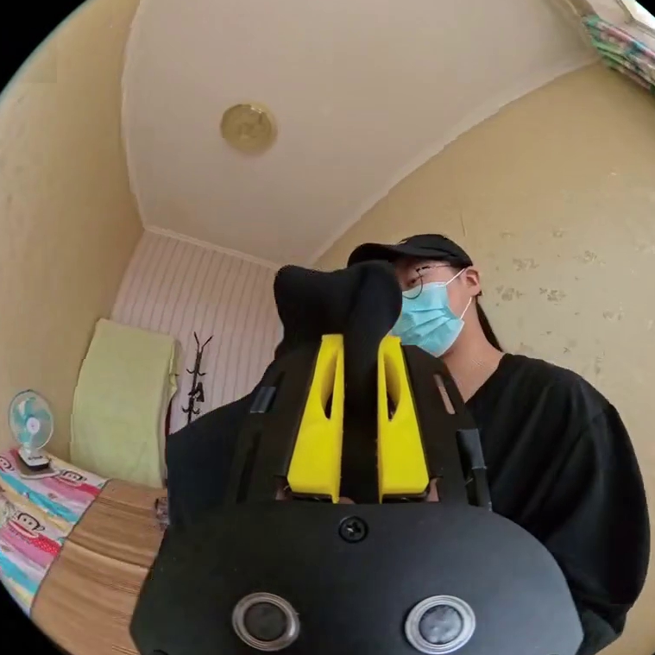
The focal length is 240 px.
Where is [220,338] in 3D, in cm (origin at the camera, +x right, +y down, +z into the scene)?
(-123.3, 11.7, 268.2)

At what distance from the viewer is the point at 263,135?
147.0 cm

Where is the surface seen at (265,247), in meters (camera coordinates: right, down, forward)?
(-0.759, -0.954, 2.815)

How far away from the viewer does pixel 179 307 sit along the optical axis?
8.327ft

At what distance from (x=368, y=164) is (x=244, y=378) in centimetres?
247.0

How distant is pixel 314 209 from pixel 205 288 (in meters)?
1.559

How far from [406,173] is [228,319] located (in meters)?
2.358

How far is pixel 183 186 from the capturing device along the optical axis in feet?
6.355

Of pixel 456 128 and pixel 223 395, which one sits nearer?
pixel 456 128

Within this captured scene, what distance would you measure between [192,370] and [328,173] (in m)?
2.355

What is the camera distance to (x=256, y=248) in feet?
9.400

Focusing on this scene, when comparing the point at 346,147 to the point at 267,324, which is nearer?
the point at 346,147

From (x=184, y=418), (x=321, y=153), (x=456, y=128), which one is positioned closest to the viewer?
(x=456, y=128)

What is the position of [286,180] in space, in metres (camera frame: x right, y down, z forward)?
(-0.380, -1.244, 1.876)

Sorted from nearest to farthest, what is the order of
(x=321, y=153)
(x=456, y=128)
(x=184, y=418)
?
(x=456, y=128) < (x=321, y=153) < (x=184, y=418)

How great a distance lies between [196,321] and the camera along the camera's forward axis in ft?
8.508

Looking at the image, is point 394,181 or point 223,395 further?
point 223,395

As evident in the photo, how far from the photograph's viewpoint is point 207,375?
2537 mm

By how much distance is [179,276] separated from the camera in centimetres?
260.1

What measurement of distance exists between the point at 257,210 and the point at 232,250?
0.898 meters

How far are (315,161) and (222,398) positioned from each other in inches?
97.78

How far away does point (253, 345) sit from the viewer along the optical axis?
2.839 meters

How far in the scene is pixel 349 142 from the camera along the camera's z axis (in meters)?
1.478
